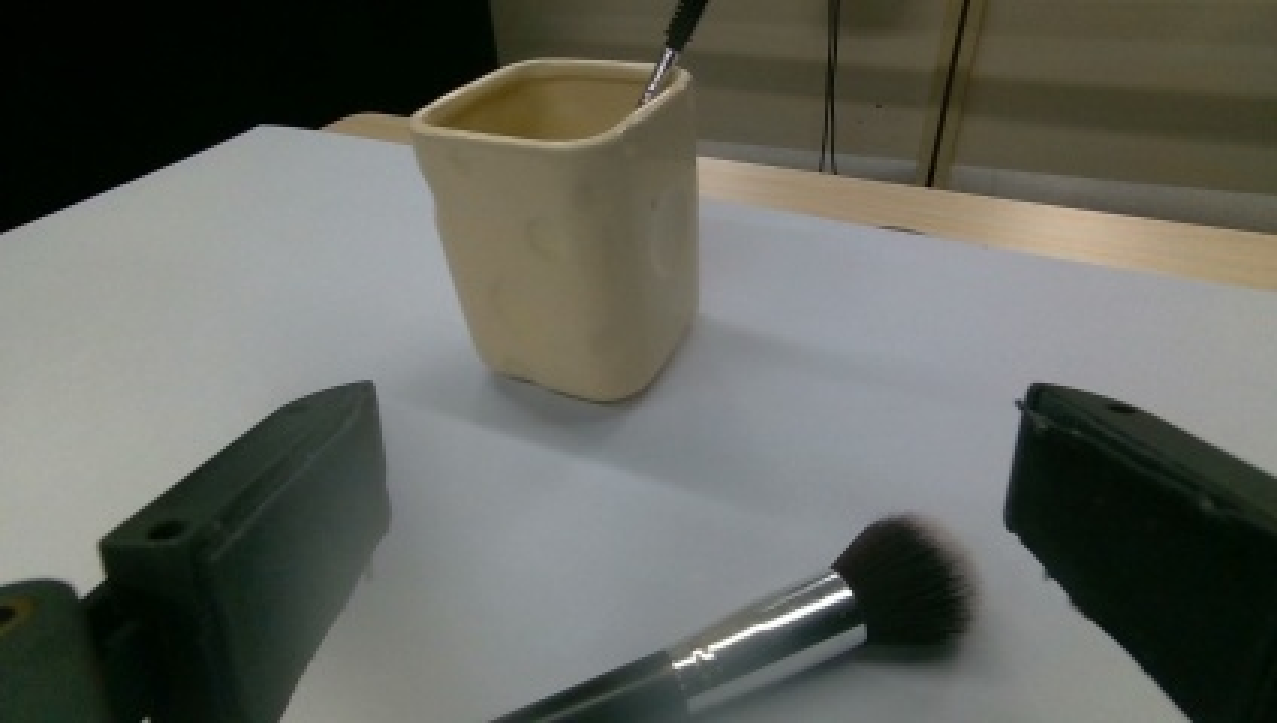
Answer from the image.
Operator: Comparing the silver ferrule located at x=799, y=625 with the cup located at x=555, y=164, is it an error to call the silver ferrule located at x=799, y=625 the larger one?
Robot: yes
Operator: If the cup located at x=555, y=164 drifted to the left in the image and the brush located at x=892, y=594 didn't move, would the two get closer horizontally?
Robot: no
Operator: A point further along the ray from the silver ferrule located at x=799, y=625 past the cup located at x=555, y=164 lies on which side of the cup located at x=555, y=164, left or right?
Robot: left
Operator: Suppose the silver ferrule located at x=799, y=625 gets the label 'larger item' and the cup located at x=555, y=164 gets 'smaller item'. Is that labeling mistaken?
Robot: yes
